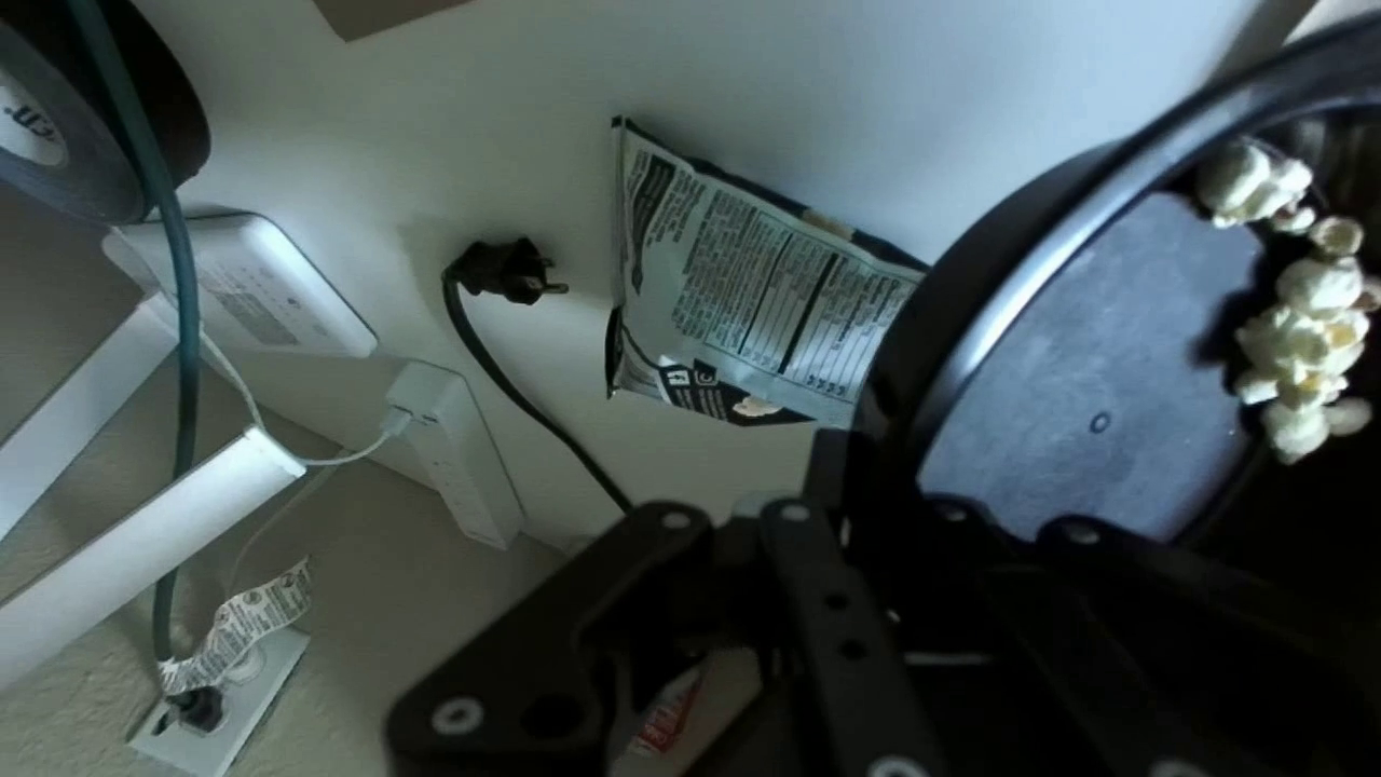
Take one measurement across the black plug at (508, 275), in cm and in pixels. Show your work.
Real size ≈ 2.7 cm
Edges: (506, 244), (511, 301)
Size in the image = sqrt((511 - 506)^2 + (301 - 244)^2) = 57 px
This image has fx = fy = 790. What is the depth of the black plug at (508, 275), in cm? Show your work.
Distance = focal length * real size / size in the image = 790 * 2.7 / 57 = 37.4 cm
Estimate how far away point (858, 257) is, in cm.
27.6
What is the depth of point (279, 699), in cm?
58.7
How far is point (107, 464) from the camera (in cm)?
66.7
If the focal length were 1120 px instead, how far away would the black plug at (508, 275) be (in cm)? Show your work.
Distance = focal length * real size / size in the image = 1120 * 2.7 / 57 = 53.1 cm
